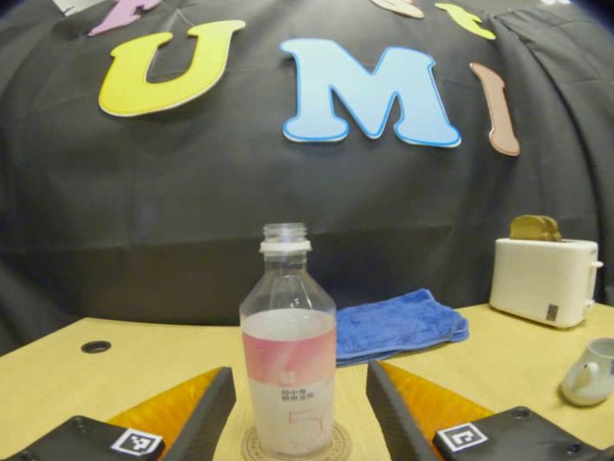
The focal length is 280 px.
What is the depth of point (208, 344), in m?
0.441
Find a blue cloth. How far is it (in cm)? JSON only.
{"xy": [386, 328], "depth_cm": 41.9}
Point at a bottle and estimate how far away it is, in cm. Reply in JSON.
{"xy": [289, 332], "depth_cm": 15.7}
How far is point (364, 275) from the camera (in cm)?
52.6
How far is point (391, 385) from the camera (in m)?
0.110
